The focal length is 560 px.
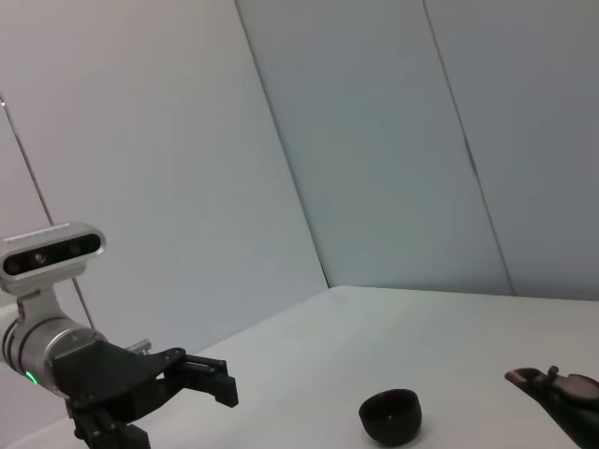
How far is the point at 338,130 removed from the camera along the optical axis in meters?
0.880

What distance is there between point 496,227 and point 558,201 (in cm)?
9.5

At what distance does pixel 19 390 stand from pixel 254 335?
1.087 ft

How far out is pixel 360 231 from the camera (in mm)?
922

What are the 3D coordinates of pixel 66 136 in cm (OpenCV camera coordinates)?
(-33.9, -12.8, 81.2)

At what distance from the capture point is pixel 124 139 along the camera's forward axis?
85.3 centimetres

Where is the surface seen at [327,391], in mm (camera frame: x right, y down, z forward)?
(23, 175, 600)

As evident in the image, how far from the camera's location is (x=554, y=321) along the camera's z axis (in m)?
0.593

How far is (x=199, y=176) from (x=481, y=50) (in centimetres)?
47.4

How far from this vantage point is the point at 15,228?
30.52 inches

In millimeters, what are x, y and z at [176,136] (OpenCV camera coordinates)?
(-204, -142, 898)

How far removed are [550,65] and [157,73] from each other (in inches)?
22.52

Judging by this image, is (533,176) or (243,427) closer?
(243,427)

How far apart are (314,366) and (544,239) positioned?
307mm

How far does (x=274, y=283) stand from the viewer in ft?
3.213

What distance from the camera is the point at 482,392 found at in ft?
1.632

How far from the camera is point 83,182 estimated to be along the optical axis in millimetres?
820

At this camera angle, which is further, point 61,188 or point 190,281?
point 190,281

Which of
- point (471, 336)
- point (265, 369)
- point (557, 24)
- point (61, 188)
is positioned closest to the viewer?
point (557, 24)

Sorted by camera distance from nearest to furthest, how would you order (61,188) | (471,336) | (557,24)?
1. (557,24)
2. (471,336)
3. (61,188)

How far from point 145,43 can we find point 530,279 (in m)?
0.651

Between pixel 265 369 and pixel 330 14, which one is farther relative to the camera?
pixel 330 14

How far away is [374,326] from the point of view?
0.749 m
